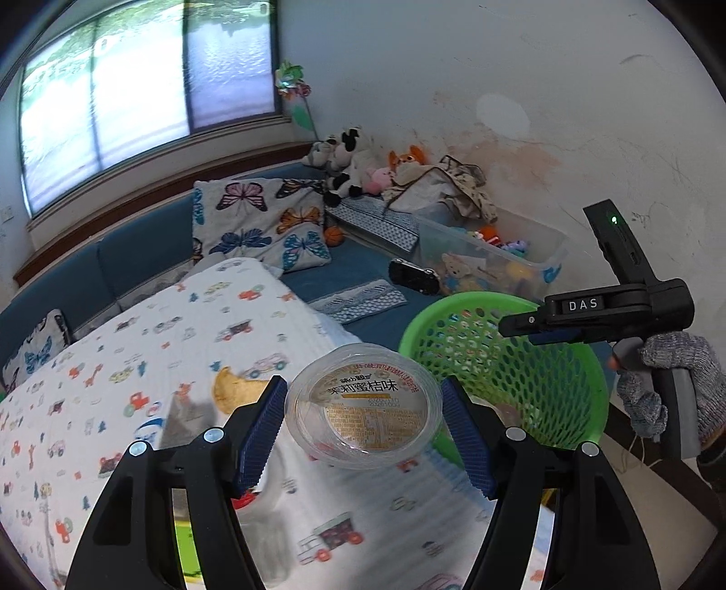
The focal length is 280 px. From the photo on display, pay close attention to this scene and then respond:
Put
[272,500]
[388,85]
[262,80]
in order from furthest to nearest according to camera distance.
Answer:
[262,80] → [388,85] → [272,500]

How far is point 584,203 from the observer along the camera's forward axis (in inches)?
23.25

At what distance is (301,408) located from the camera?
127mm

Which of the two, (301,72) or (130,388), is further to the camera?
(301,72)

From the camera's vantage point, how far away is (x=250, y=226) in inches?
40.55

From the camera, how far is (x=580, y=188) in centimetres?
57.8

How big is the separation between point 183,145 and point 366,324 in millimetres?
1669

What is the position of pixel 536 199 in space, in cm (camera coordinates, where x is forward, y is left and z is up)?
(72.1, -56.1, 35.3)

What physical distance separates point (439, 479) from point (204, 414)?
0.242 metres

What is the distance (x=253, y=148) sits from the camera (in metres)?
1.601

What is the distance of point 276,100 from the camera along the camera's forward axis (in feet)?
5.154

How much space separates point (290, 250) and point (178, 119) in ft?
4.587

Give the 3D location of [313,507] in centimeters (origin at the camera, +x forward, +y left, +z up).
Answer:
(18.1, 3.9, -16.0)

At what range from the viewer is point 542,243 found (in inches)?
29.83

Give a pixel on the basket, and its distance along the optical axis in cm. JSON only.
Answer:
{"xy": [586, 390], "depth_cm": 26.2}

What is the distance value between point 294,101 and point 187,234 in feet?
2.977

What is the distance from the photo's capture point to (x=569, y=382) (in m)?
0.304
